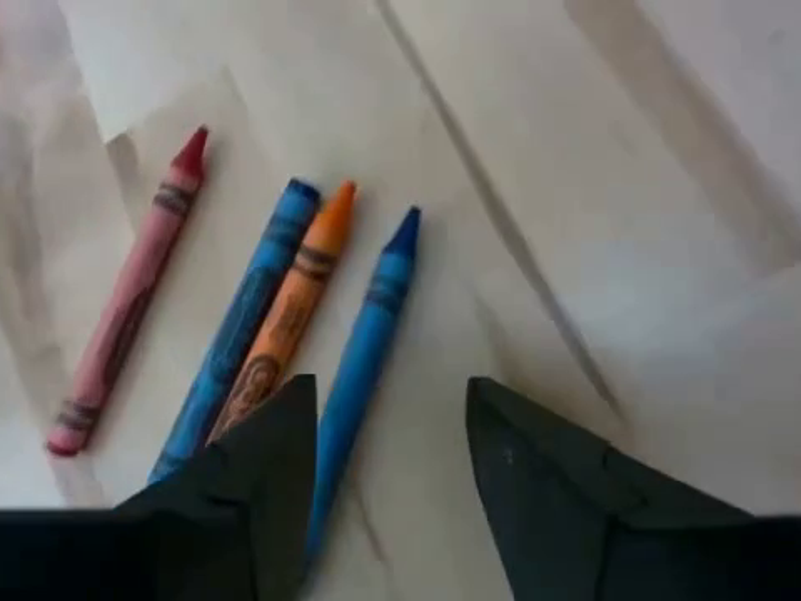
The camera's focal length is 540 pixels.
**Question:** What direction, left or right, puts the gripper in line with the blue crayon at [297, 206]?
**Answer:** left

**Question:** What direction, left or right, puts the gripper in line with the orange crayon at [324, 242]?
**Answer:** left

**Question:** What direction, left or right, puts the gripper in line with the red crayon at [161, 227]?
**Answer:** left

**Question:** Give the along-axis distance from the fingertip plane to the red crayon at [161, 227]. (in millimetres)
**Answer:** 40 mm

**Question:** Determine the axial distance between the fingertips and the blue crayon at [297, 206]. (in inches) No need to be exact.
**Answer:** 1 in

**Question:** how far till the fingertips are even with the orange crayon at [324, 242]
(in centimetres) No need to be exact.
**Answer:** 2 cm

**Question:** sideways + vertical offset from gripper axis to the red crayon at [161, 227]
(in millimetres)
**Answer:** left: 57 mm and up: 27 mm

